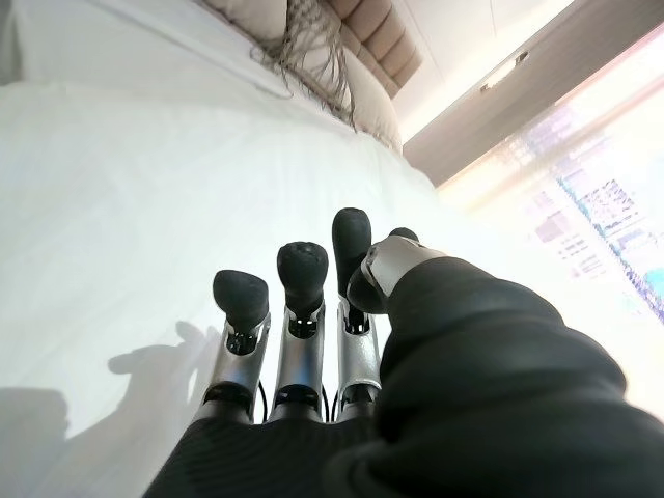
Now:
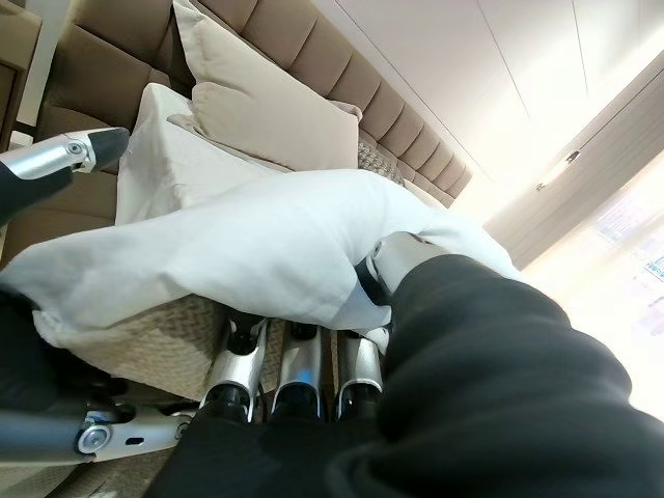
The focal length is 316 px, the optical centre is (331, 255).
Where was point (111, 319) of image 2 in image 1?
out of view
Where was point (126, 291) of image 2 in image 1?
out of view
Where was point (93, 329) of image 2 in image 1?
out of view
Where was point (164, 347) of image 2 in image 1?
out of view
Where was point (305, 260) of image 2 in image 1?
out of view
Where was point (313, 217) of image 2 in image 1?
out of view
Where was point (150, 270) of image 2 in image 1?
out of view
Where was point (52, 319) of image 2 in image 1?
out of view
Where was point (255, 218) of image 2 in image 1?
out of view
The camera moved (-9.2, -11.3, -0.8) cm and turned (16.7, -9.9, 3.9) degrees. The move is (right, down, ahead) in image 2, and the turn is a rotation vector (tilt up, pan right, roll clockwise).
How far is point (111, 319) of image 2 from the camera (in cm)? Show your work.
Same point in image 1: out of view, so can't triangulate
Depth ~ 8.5 cm
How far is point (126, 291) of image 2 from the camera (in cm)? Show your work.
Same point in image 1: out of view, so can't triangulate
Depth ~ 8.4 cm
